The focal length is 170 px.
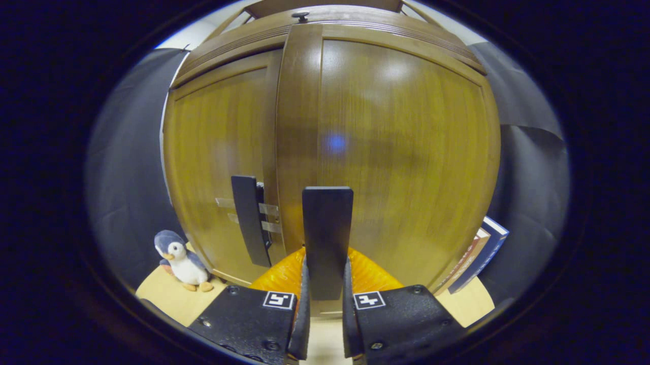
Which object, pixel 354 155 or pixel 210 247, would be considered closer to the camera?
pixel 354 155

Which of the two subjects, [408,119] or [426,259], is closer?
[408,119]

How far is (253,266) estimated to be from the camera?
24.9 cm

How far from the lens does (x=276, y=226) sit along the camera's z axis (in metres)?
0.18

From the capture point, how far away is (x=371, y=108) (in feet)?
0.43

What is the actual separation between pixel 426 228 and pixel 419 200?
0.160 ft

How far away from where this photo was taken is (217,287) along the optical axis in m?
0.34

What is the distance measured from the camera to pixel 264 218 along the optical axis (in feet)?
0.59

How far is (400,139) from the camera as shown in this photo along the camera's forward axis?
138 mm

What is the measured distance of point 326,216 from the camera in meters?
0.10

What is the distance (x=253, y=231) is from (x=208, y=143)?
148 millimetres

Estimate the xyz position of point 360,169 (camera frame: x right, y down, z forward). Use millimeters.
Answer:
(34, -18, 154)

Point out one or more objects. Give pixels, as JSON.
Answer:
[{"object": "penguin plush", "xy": [180, 261]}]

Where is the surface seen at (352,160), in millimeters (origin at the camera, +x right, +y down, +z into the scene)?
(25, -28, 151)

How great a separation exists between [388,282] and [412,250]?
0.14 m

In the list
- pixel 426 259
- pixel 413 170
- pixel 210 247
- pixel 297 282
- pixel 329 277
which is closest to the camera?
pixel 297 282

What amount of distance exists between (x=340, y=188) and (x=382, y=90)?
11.9cm

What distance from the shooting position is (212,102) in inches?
5.98
